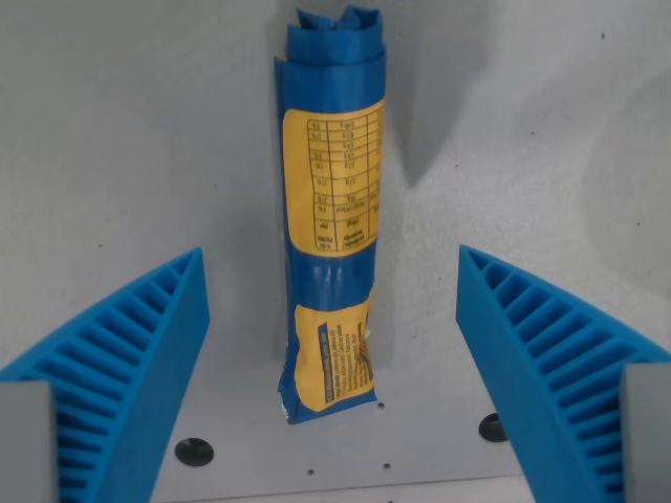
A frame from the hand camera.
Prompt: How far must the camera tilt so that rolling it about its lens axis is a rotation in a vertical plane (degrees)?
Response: 63°.

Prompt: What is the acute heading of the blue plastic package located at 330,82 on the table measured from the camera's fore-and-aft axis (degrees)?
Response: 1°.

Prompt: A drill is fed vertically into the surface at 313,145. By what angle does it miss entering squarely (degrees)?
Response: 25°.

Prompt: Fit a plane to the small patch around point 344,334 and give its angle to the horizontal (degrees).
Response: 17°.

